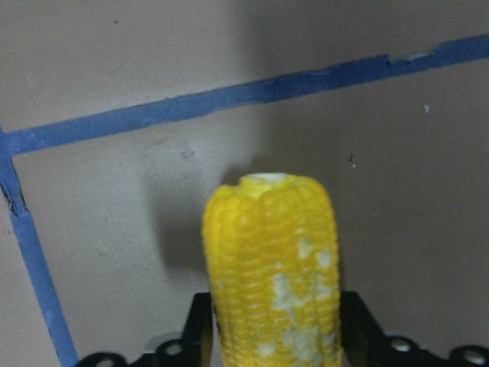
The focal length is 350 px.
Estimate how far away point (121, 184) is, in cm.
16.2
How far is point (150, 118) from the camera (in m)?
0.156
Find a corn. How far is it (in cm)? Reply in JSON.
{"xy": [267, 252], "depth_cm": 12.4}
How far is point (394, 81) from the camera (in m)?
0.156
